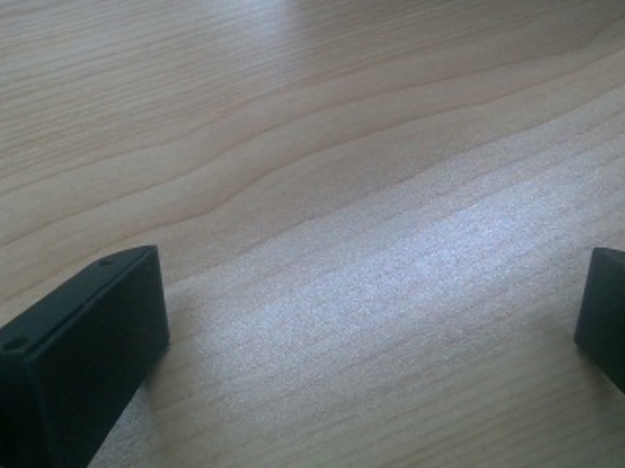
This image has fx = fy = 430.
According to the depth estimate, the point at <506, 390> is 4.5 inches from the camera.
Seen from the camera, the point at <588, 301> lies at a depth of 3.5 inches.
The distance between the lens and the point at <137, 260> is 3.4 inches.
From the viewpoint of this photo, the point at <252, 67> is 6.9 inches away.
